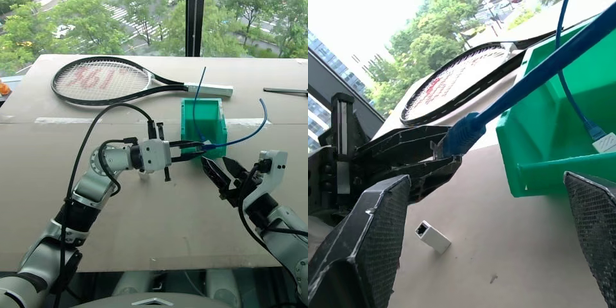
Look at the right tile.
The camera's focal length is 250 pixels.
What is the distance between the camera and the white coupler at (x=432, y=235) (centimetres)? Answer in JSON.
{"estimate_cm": 25.8}
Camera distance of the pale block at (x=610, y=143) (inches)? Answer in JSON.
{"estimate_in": 7.9}
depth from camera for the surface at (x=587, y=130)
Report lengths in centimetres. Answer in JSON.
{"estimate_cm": 24.2}
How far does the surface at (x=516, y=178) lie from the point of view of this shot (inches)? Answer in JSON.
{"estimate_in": 7.9}
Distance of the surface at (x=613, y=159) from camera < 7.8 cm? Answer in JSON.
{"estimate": false}
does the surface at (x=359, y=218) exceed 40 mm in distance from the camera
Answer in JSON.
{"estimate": true}
